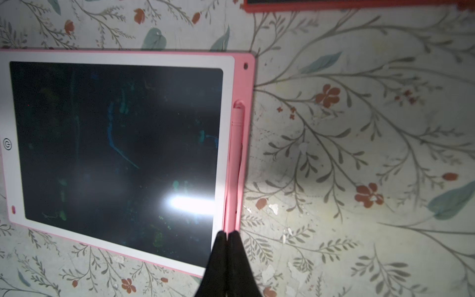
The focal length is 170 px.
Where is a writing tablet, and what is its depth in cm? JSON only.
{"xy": [115, 141], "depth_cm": 15.8}
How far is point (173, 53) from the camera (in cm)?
13.9
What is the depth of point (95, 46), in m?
0.154
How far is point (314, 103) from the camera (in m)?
0.124
